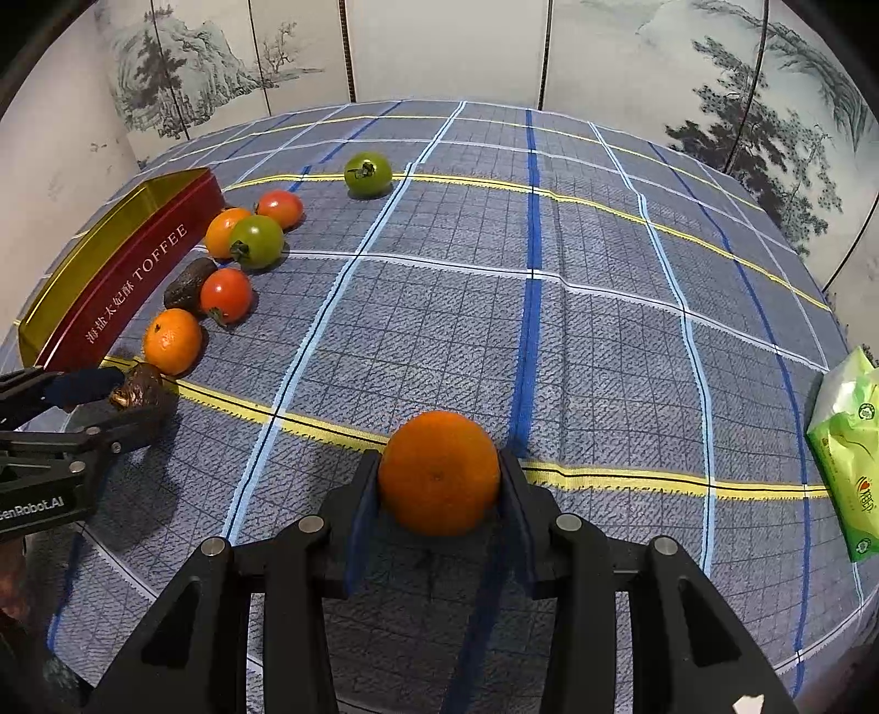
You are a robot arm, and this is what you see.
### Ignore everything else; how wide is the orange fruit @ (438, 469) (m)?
~0.037 m

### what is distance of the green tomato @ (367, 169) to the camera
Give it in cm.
~21.1 cm

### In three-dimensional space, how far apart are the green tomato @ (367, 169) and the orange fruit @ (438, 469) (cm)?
~21.7 cm

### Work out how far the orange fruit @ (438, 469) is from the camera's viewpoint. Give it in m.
~0.095 m

